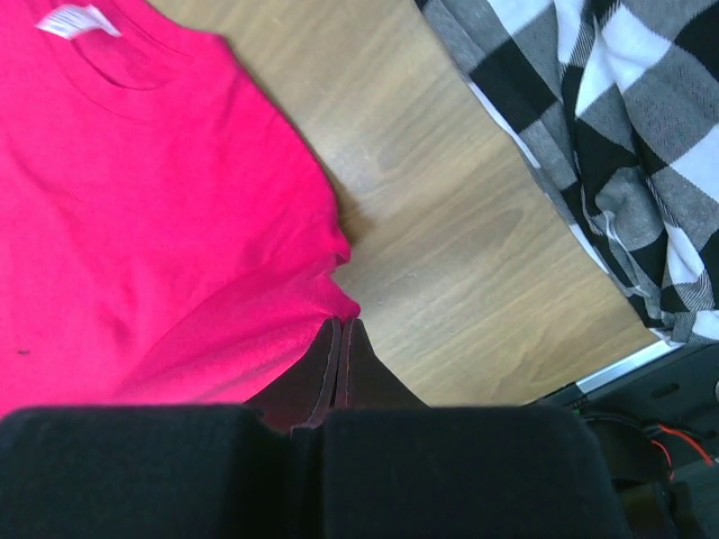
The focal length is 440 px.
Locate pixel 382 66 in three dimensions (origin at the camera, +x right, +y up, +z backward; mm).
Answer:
(12, 121, -258)

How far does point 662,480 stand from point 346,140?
0.879ft

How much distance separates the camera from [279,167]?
0.964 ft

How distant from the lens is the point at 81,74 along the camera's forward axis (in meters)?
0.309

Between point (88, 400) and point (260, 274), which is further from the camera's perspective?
point (88, 400)

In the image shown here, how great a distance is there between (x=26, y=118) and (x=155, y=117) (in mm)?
116

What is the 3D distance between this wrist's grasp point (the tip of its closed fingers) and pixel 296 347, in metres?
0.183

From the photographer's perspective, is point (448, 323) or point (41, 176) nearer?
point (448, 323)

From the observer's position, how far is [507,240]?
0.274m

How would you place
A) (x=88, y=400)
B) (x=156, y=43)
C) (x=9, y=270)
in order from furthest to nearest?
(x=88, y=400) > (x=9, y=270) > (x=156, y=43)

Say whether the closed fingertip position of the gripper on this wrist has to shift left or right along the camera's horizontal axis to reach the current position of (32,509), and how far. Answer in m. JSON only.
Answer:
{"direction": "left", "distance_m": 0.016}

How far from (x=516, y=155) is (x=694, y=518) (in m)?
0.196

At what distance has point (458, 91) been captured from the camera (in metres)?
0.252

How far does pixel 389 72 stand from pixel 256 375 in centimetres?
23.9

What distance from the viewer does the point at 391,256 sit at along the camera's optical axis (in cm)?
29.7

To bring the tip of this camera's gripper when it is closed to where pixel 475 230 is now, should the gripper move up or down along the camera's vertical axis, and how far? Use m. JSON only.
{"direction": "up", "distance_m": 0.045}

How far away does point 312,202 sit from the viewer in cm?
29.4

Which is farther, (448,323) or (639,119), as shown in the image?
(448,323)

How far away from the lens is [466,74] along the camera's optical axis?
22.7cm

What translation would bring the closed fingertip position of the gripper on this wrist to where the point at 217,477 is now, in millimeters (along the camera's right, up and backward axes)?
(-5, 4, 115)

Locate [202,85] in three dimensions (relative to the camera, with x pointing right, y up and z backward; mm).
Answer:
(-106, 123, -289)

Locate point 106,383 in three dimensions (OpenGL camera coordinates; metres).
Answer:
(-0.242, -0.105, -0.411)

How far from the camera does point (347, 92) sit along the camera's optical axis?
268mm

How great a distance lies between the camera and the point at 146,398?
0.393 meters

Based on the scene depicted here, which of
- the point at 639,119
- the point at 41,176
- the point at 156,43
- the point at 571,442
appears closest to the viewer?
the point at 571,442

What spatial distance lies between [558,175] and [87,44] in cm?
32.0

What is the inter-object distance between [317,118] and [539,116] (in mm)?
132
